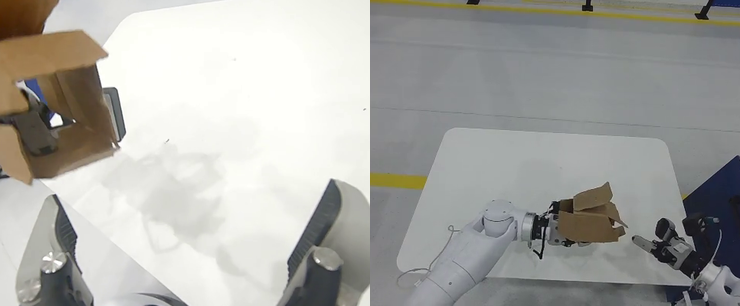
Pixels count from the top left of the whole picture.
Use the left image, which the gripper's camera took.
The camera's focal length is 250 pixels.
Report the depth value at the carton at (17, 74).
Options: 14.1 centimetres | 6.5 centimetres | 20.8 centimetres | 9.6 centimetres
14.1 centimetres
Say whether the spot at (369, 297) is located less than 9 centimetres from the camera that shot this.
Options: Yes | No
No
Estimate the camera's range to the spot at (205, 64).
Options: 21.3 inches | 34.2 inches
21.3 inches
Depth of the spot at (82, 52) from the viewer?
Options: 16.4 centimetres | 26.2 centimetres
16.4 centimetres
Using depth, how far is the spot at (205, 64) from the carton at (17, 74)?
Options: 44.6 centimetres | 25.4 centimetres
44.6 centimetres
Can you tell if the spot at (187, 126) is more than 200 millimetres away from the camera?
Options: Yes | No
Yes
